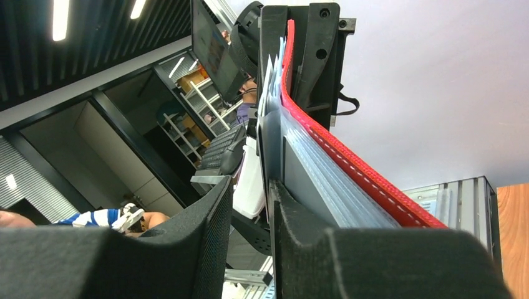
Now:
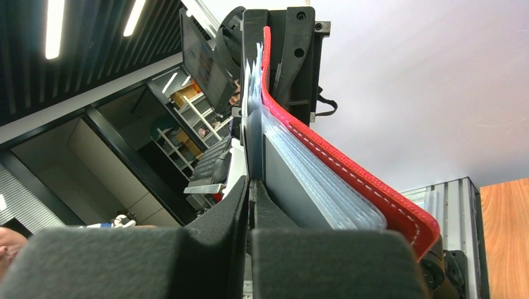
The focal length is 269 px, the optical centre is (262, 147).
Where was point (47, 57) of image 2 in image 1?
[54, 39]
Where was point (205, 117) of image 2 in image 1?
[211, 103]
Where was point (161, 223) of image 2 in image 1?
[166, 207]
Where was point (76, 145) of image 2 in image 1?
[83, 128]
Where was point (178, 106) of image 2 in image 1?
[184, 91]
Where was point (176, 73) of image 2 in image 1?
[183, 58]
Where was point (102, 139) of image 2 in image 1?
[109, 123]
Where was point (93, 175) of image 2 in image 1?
[100, 159]
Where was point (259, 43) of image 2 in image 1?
[282, 37]
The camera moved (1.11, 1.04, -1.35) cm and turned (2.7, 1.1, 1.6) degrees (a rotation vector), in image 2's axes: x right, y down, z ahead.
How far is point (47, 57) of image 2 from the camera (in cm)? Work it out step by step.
Same point in image 1: (54, 39)
Lens distortion: small
With the camera's turn undone = (54, 39) rotated by (-2.7, -1.1, -1.6) degrees = (47, 58)
Disparity in y = 58 - 57 = 1 px, too small to triangulate
Estimated depth ~ 247.2 cm
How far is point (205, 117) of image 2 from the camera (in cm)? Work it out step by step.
Same point in image 1: (211, 103)
Lens distortion: small
With the camera's turn undone = (211, 103) rotated by (-2.7, -1.1, -1.6) degrees = (205, 117)
Disparity in x = 205 - 205 = 0 px, too small to triangulate
Estimated depth ~ 431.7 cm
